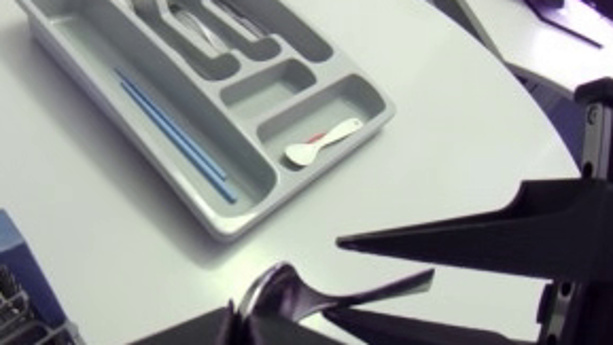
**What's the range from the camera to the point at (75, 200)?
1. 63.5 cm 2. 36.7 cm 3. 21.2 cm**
2

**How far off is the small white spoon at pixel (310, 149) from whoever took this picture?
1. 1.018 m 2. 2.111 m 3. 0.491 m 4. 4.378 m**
3

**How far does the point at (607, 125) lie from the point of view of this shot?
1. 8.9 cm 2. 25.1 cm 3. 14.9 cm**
3

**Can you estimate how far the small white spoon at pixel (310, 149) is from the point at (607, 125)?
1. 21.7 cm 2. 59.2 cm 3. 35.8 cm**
3

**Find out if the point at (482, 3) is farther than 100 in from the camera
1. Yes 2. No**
2

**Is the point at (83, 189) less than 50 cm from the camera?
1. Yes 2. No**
1

